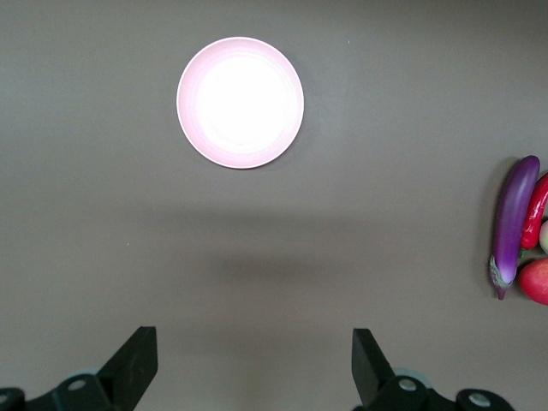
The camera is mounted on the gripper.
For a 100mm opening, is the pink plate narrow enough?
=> No.
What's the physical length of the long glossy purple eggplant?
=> 229mm.
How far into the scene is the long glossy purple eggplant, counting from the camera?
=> 532mm.
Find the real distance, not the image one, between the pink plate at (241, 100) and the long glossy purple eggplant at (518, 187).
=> 469mm.
